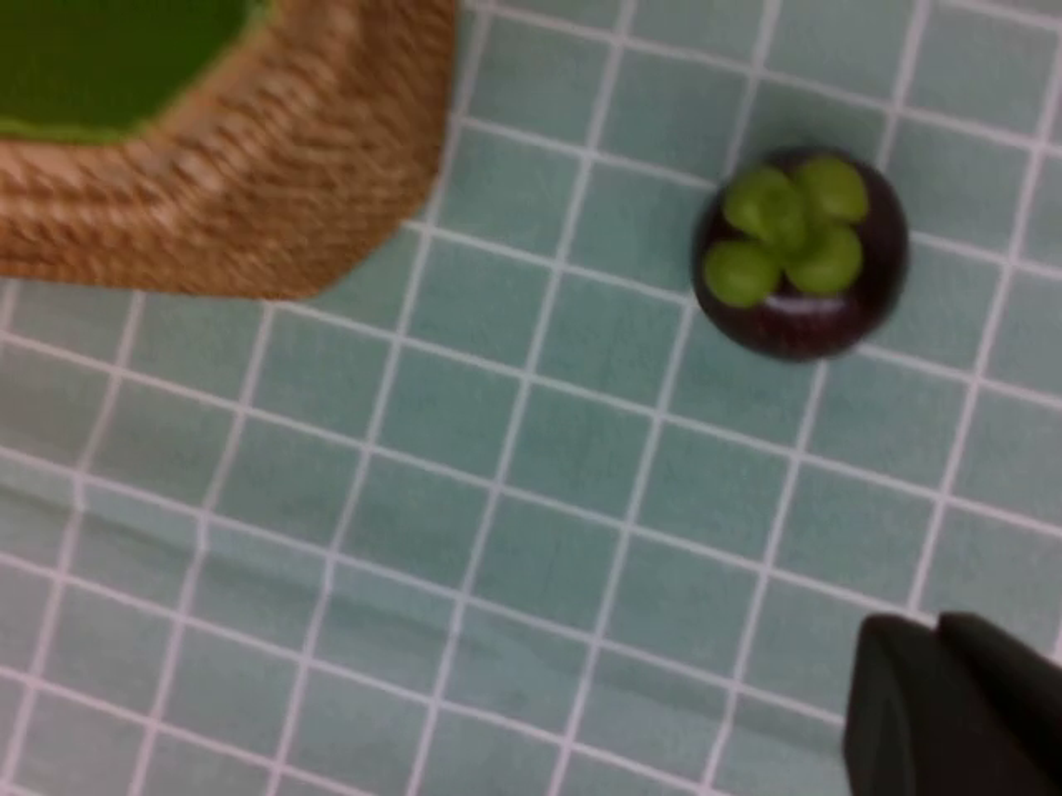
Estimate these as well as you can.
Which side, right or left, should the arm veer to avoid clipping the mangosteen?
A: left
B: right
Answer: A
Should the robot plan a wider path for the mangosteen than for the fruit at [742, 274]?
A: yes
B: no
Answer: A
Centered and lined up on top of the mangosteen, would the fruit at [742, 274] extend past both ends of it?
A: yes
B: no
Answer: B
